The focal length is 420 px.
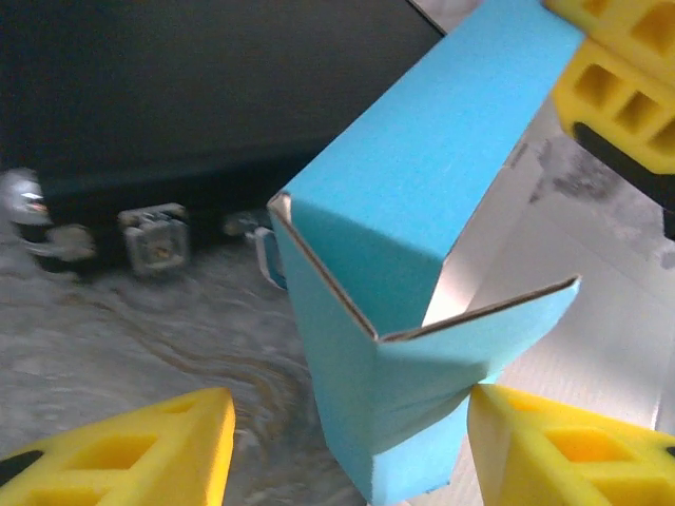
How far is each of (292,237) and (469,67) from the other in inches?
2.18

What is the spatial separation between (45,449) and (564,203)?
14.18 inches

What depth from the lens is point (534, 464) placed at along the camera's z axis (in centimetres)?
6.1

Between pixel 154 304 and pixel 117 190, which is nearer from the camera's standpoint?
pixel 117 190

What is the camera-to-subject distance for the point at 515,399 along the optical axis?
0.08 metres

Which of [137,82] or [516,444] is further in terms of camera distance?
[137,82]

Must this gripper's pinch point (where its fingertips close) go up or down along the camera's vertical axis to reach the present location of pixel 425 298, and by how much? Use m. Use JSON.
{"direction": "up", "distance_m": 0.027}

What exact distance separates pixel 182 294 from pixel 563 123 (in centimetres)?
18.4

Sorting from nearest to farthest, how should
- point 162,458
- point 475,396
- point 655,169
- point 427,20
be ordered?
point 162,458 → point 475,396 → point 655,169 → point 427,20

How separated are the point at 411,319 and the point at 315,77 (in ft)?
0.68

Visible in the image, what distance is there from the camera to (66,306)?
0.645 ft

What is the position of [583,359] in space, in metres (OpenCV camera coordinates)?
(0.145, 0.064, 0.246)

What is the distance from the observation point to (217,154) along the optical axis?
0.19m

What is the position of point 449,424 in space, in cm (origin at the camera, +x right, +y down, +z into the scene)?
(2.8, 4.5, 10.9)

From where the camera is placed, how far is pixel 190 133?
0.19 meters

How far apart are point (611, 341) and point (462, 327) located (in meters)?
0.25

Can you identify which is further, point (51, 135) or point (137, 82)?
point (137, 82)

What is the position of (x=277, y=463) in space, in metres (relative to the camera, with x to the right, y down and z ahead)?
(-0.028, 0.090, 0.177)

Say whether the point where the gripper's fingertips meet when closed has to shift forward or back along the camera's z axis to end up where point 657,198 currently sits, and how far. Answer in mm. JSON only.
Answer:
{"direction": "forward", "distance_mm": 23}

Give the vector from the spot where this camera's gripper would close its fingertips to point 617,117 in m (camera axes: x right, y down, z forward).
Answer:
(0.073, -0.072, 0.018)

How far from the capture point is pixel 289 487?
173mm

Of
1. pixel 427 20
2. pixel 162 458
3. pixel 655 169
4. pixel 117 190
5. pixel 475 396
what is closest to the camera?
pixel 162 458

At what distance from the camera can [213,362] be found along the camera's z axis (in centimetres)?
19.7

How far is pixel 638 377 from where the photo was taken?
0.810ft

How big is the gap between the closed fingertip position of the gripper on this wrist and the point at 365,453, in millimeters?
27

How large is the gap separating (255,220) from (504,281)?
16.5cm

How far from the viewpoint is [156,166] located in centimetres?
17.6
